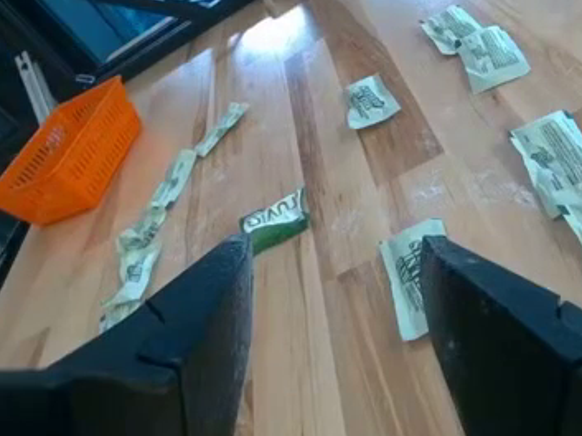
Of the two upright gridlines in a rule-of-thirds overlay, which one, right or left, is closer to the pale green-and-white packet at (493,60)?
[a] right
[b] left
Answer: a
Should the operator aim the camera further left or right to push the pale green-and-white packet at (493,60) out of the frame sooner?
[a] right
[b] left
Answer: b
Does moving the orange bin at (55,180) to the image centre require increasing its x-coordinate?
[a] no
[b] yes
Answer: b
